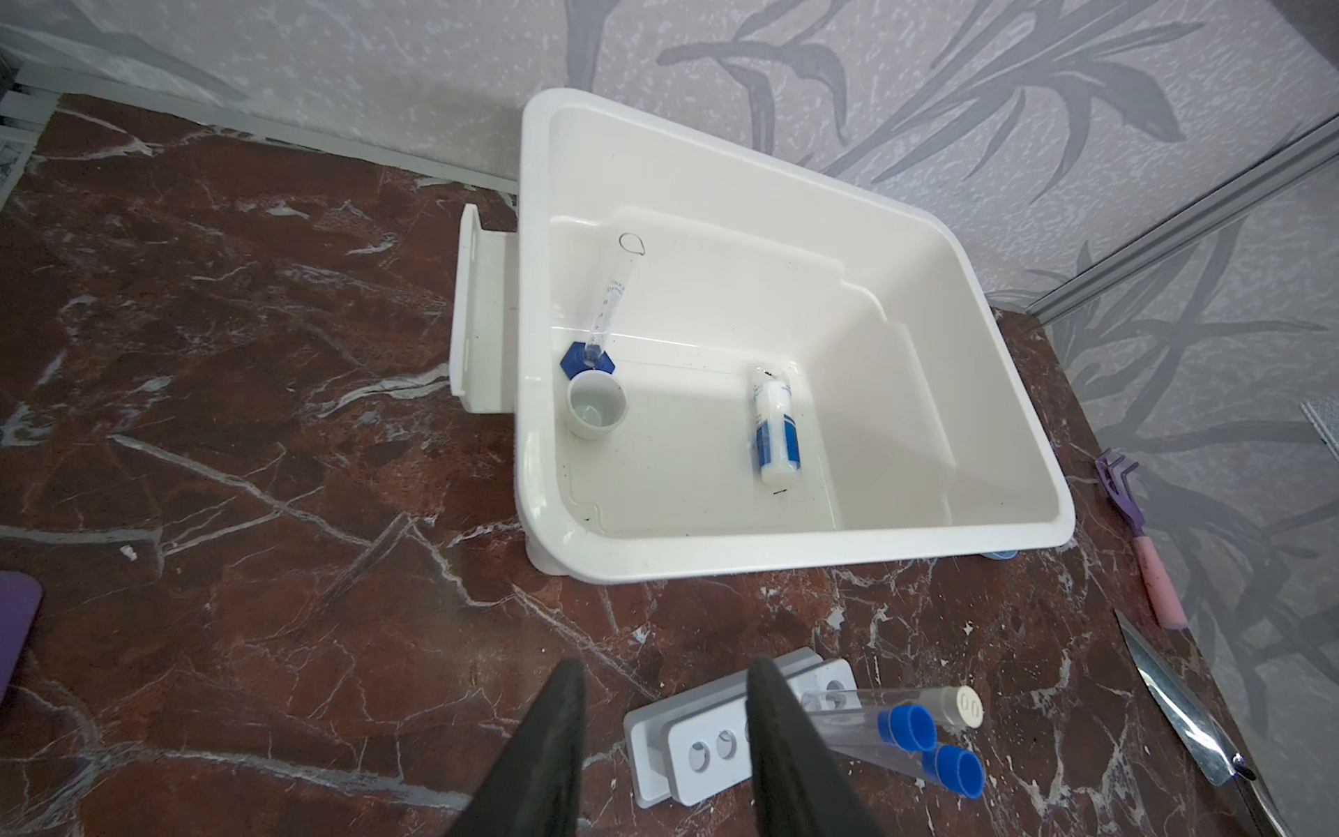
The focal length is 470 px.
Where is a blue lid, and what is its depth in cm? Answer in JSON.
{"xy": [909, 730], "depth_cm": 19.1}
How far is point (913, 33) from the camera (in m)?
0.40
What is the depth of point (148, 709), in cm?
22.1
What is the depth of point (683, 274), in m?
0.36
